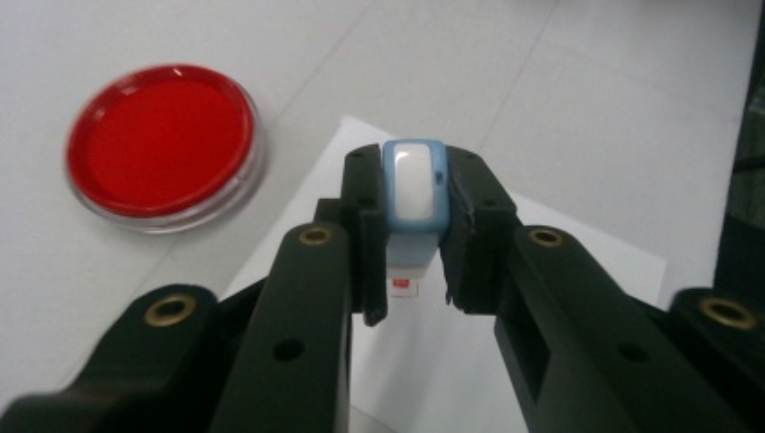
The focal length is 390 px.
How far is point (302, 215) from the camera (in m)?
0.165
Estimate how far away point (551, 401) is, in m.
0.063
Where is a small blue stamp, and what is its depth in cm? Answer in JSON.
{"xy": [414, 184], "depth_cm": 10.2}
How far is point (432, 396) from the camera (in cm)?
13.9
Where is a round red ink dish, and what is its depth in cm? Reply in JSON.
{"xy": [163, 145], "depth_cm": 16.3}
